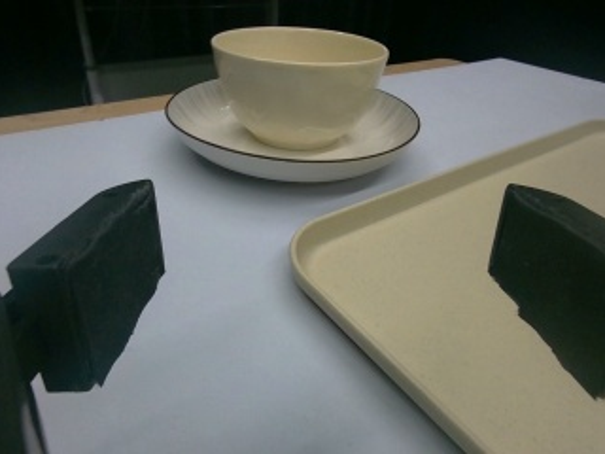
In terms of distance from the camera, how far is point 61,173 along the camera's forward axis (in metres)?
0.261

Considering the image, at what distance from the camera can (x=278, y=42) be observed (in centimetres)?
33.0

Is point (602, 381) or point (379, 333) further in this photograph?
point (379, 333)

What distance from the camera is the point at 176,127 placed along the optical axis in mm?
253

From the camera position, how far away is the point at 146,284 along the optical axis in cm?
8.8

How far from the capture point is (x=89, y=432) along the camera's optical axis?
0.127 m

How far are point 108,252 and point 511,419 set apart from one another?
0.137 meters

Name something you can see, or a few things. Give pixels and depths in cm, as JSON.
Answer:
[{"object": "empty cream tray", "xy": [426, 256], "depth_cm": 20.9}, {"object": "cream bowl", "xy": [299, 82], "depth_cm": 24.0}, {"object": "white saucer", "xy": [199, 122], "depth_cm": 31.6}]

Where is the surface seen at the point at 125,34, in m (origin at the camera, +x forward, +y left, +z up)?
(1.713, 0.744, 0.809)

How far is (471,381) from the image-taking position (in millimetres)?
149

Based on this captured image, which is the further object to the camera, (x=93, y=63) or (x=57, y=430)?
(x=93, y=63)

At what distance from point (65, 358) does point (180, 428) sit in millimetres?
78

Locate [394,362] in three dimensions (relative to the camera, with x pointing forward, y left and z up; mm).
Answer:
(141, -32, -47)

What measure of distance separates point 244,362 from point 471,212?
0.168 m

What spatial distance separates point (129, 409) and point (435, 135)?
31.5 cm

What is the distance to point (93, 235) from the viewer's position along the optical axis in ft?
0.221

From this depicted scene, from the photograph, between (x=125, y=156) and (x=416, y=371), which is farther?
(x=125, y=156)

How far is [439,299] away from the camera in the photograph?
184 mm
